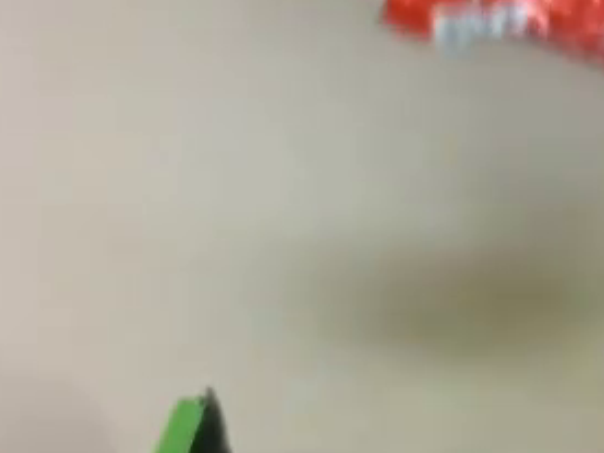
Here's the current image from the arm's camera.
Input: How far off is the surface at column 600, row 18 from whoever took this picture in centimeters?
Output: 22.8cm
Input: Measure the surface at column 600, row 18 to the surface at column 252, row 134, straight line. Answer in centimeters.
Output: 13.1cm
Input: Please report the distance between the lens and the surface at column 121, row 55. Answer in centimeters.
Output: 29.8cm
Input: Estimate the camera's range to the surface at column 438, row 191. Answer in centimeters.
Output: 28.3cm
Input: depth of the surface at column 101, row 82
Answer in centimeters.
Output: 30.1cm
Input: From the camera's point of view, is the surface at column 134, row 176 more than 10cm away?
Output: Yes
